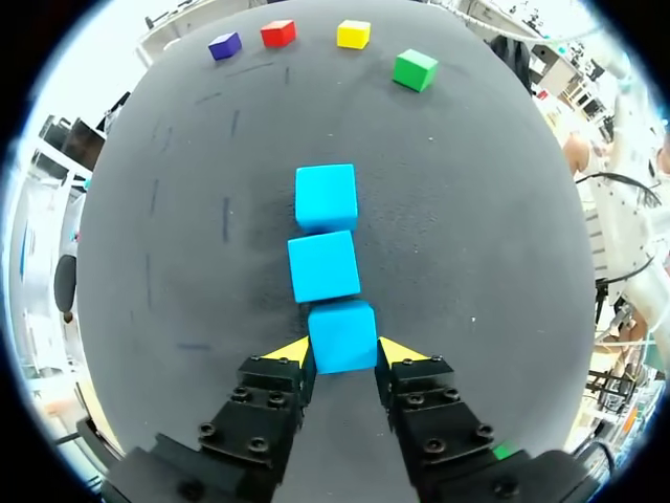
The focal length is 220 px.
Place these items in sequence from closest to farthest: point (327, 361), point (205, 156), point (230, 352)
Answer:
point (327, 361)
point (230, 352)
point (205, 156)

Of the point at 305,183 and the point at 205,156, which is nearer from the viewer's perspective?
the point at 305,183

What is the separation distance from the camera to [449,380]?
6.3 centimetres

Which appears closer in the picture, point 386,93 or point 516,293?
point 516,293

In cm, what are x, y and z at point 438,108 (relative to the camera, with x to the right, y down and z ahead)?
(8.3, -13.2, 15.2)

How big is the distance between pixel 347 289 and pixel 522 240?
5.90 inches

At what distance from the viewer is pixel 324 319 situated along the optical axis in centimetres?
9.7

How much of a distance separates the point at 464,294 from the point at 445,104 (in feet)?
0.556

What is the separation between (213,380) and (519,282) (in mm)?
239

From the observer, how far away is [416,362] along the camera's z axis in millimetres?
76

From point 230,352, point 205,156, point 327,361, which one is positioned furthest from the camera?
point 205,156

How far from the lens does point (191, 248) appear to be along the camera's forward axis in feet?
0.427

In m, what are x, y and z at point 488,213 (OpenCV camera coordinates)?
(0.107, -0.032, 0.138)

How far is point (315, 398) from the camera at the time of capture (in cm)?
11.8

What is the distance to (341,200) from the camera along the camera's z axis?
0.347 feet

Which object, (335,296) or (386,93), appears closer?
(335,296)

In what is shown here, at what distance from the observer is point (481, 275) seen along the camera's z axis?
0.131 meters

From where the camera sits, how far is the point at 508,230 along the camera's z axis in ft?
0.447

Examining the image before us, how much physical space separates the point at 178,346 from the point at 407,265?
0.174m

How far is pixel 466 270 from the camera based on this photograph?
131mm

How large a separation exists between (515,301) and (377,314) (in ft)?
0.362

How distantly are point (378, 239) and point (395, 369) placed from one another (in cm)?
8.0

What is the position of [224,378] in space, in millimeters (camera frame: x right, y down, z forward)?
(-83, 84, 118)
